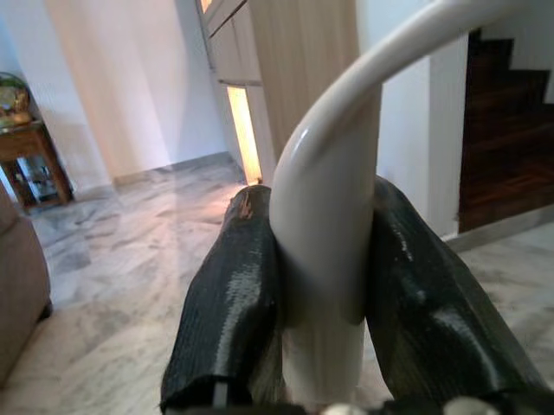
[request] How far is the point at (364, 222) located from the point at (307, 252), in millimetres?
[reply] 12
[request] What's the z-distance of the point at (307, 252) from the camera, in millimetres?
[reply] 68
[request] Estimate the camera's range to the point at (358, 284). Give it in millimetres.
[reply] 72
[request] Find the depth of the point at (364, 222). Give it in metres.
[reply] 0.066
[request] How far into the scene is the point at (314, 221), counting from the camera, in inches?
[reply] 2.5
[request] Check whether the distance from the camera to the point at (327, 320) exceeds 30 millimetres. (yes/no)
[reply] Yes
